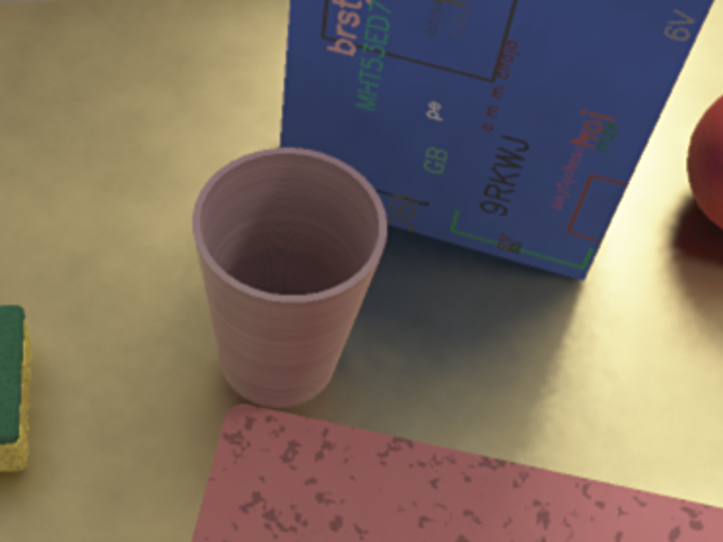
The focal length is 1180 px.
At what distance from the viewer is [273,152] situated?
1.565 feet

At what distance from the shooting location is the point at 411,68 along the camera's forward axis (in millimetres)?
505

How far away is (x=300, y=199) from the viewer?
1.629 feet

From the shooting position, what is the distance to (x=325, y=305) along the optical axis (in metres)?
0.445

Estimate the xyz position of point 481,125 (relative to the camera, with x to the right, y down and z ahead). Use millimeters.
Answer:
(51, -63, 520)

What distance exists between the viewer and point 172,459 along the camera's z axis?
505mm

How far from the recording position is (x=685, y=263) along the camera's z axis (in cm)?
59.6

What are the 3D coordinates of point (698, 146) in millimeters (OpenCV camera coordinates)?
(157, -58, 581)

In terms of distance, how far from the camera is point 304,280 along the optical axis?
0.533 meters

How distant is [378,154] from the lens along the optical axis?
21.75 inches

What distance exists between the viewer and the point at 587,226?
552 millimetres
